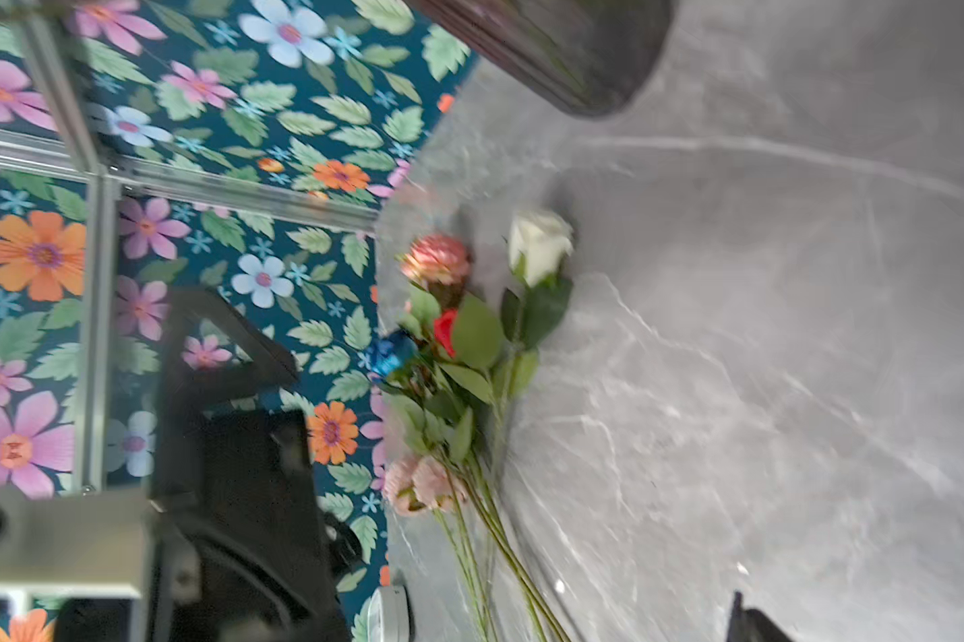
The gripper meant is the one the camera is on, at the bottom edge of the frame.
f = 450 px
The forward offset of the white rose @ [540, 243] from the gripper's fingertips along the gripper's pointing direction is 29.6 centimeters.
